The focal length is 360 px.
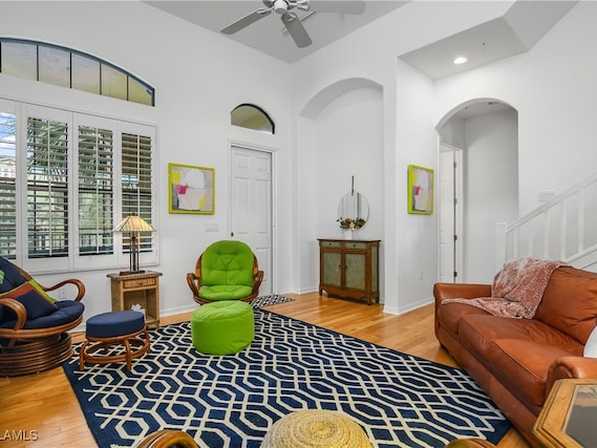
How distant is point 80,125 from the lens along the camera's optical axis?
12.6ft

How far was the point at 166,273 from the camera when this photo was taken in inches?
177

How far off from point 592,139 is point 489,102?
157 cm

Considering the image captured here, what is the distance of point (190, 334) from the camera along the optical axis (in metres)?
3.71

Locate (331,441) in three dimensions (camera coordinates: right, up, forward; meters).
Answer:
(0.10, -0.68, 1.13)

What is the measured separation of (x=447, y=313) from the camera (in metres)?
2.94

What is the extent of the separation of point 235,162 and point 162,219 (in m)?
1.42

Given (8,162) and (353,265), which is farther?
(353,265)

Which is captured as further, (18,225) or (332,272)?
(332,272)

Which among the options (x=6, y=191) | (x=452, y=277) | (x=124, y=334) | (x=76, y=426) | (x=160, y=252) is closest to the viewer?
(x=76, y=426)

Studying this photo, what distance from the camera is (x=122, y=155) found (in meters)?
4.14

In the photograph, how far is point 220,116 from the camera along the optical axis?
5.02m

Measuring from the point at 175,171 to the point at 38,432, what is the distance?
10.2 feet

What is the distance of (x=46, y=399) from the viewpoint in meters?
2.40

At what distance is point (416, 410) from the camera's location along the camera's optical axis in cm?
219

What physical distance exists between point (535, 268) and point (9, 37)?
5.24m

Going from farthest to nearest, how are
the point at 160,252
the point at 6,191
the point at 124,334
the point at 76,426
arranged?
the point at 160,252 → the point at 6,191 → the point at 124,334 → the point at 76,426

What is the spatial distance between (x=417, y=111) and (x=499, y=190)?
7.35 ft

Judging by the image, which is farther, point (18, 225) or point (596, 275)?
point (18, 225)

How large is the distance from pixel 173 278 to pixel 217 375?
2.13m

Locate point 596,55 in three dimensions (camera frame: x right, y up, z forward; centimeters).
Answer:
(319, 181, 382)

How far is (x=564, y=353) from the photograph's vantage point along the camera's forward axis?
1.99 metres

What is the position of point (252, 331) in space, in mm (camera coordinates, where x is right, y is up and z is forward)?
(-419, -975, 3273)
